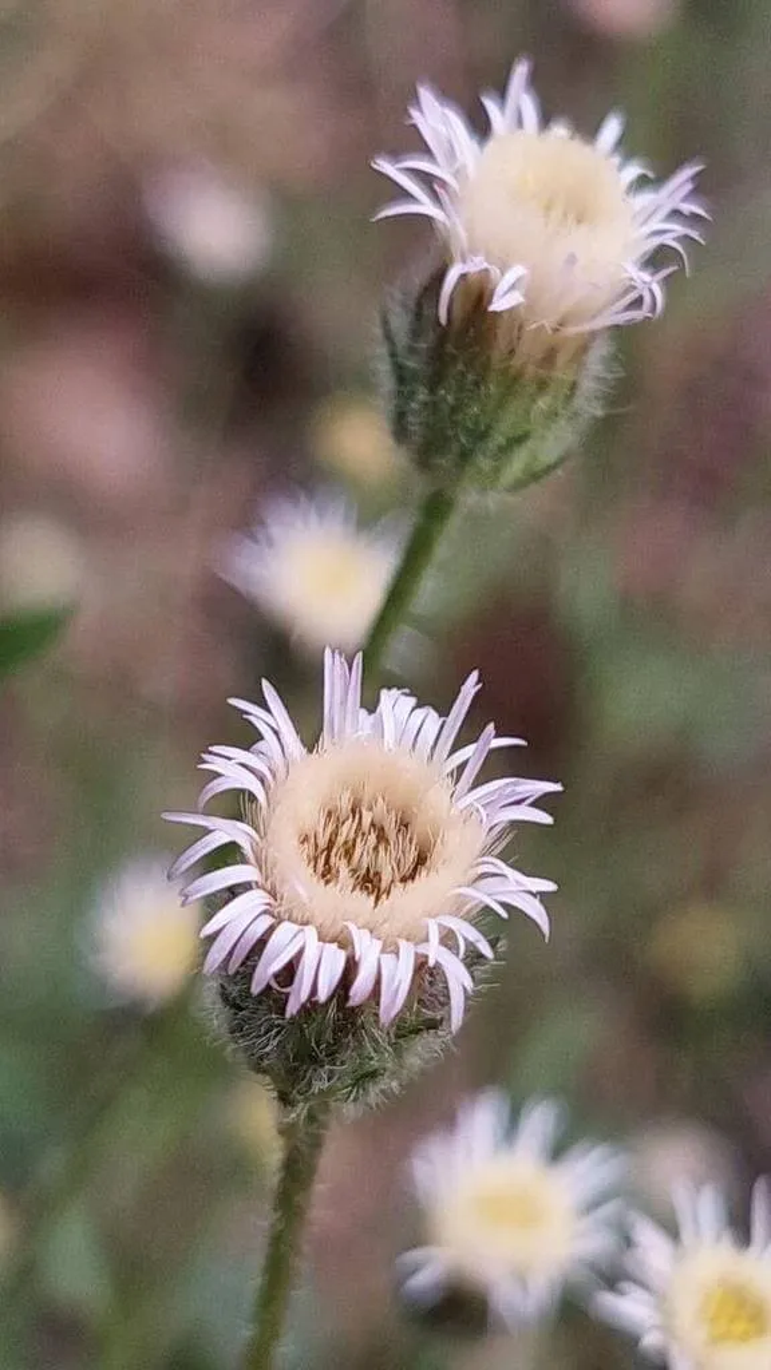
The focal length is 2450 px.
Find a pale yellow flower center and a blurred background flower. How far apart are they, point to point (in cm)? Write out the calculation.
Pale yellow flower center: pixel (367, 843), depth ≈ 9.8 cm
Blurred background flower: pixel (145, 933), depth ≈ 17.5 cm
Offset in the image plane ≈ 2.0 cm
Depth offset = 17.5 − 9.8 = 7.7 cm
Distance = √(offset in the image plane² + depth offset²) = √(2.0² + 7.7²) = 8.0 cm
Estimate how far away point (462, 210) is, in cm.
11.6
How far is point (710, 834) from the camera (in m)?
0.230
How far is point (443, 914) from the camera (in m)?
0.097
